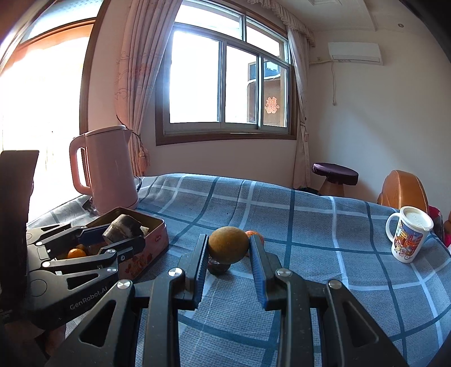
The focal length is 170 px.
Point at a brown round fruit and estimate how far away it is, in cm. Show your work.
Location: (229, 242)
Endpoints: (228, 226), (228, 264)
Apparent span = 264 - 226 = 38 px
Real span ≈ 2.5 cm
Depth = focal length * real span / apparent span = 170 * 2.5 / 38 = 11.2 cm
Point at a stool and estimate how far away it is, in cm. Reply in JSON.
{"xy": [337, 175], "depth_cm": 163.2}
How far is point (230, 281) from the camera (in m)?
0.229
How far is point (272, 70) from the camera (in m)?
1.693
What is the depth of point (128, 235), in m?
0.148
